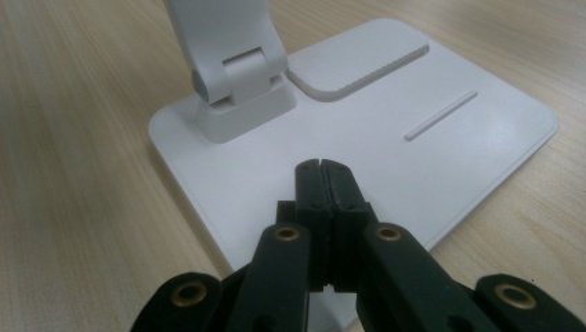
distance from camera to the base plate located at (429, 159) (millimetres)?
130 mm from the camera.
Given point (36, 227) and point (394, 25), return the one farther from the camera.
Point (394, 25), it's more distant.
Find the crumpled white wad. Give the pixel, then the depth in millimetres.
There isn't a crumpled white wad in this view.
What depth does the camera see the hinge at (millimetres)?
Roughly 121 mm from the viewpoint.
